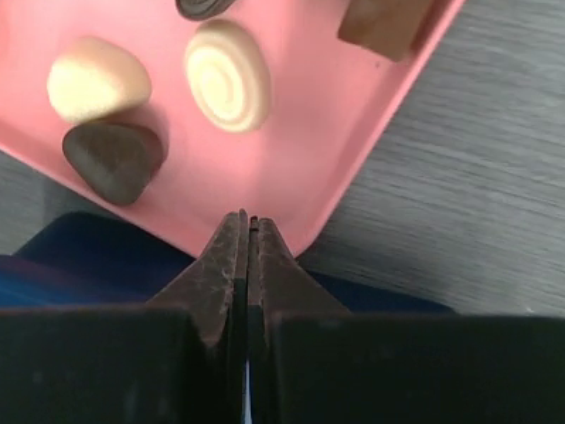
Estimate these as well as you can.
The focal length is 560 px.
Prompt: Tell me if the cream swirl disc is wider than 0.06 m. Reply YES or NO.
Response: NO.

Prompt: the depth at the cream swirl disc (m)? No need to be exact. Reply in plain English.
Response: The camera is 0.18 m from the cream swirl disc.

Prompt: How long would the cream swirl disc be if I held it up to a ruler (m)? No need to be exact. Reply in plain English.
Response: Probably 0.04 m.

